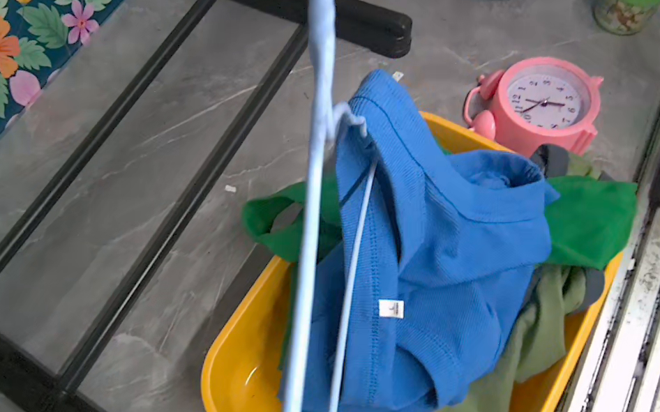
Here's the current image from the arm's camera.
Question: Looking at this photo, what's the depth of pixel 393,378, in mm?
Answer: Roughly 339 mm.

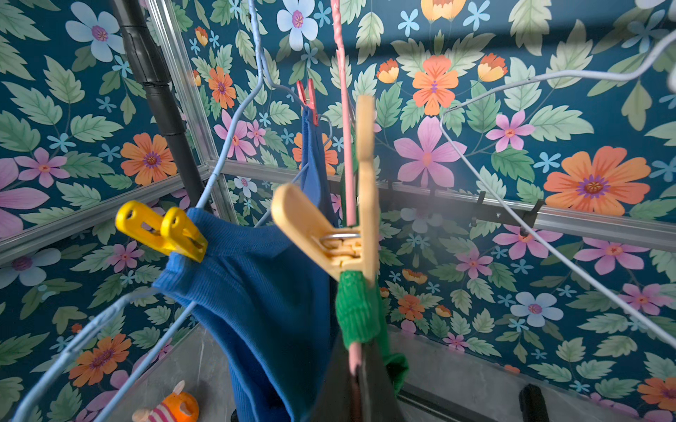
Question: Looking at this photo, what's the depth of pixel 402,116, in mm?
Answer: Roughly 427 mm.

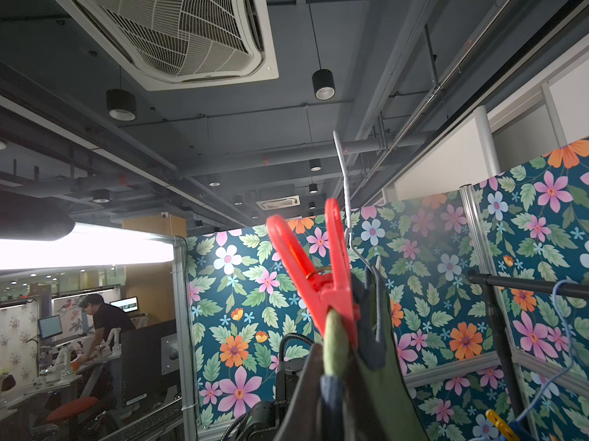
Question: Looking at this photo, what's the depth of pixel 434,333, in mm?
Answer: Roughly 784 mm.

